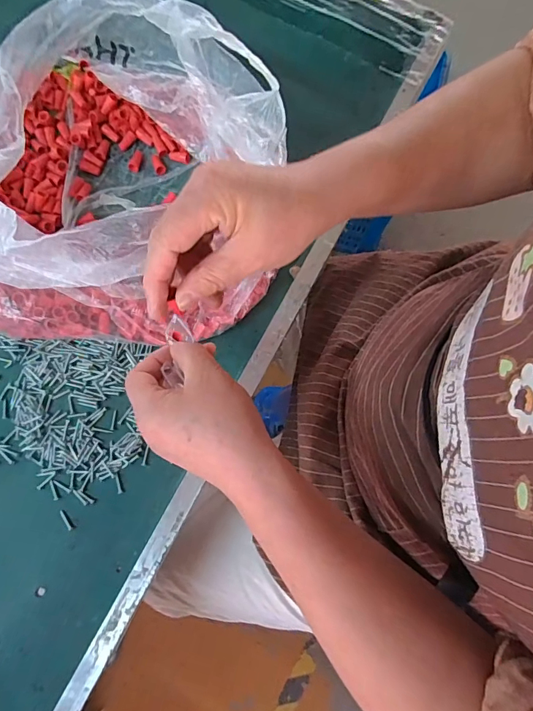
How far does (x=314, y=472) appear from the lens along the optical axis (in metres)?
0.409

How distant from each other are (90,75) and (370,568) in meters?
0.560

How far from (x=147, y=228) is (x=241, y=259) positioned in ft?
0.365

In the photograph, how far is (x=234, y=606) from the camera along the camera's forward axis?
18.02 inches

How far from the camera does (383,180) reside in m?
0.273

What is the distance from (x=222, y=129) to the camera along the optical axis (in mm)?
418

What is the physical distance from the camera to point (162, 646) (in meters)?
1.038

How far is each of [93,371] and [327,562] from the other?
0.956ft

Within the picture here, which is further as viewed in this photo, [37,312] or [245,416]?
[37,312]

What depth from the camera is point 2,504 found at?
379mm

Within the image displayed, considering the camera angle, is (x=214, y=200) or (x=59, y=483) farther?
(x=59, y=483)

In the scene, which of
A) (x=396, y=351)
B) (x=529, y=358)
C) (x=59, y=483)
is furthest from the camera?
(x=59, y=483)

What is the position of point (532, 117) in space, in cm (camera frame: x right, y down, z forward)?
(17.3, -15.5, 29.4)

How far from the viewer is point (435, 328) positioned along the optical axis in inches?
13.12

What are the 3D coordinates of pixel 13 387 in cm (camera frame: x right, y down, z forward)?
(-25.5, 3.3, 40.4)

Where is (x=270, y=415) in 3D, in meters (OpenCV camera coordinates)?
(0.004, 0.130, 0.886)

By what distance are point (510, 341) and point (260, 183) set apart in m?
0.159

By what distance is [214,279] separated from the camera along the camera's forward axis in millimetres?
258

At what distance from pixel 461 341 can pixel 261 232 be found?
5.58 inches

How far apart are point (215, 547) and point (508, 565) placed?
32.7cm

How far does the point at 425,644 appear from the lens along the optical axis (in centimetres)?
23.5

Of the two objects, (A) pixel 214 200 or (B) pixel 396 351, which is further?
(B) pixel 396 351

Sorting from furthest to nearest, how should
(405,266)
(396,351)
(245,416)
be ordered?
(405,266), (396,351), (245,416)
